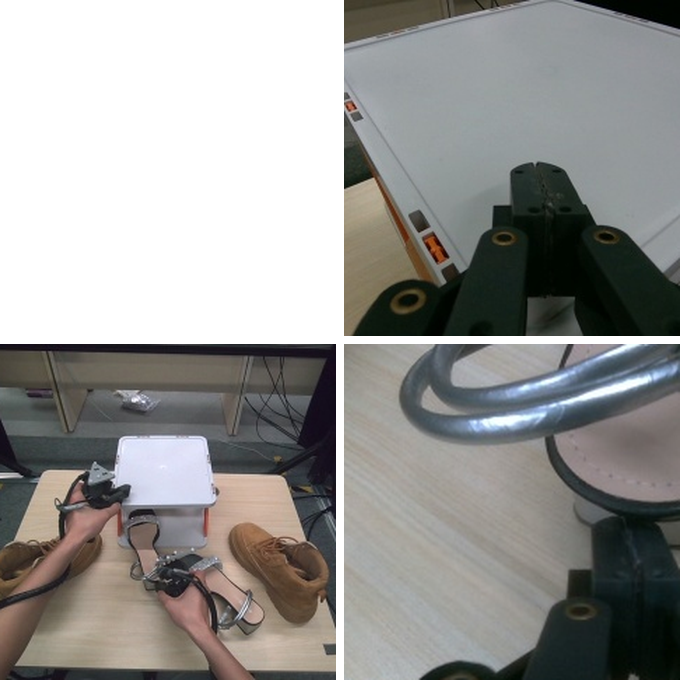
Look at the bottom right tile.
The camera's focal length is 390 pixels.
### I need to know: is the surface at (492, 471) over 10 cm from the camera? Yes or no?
Yes

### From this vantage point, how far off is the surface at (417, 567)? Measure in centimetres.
Approximately 15.5 cm

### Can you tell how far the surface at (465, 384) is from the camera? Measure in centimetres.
Approximately 17.6 cm

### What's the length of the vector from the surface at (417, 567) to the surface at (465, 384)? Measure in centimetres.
Approximately 8.1 cm

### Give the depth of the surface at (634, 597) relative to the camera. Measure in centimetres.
Approximately 7.4 cm

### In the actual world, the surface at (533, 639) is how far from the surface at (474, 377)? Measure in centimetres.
Approximately 11.4 cm

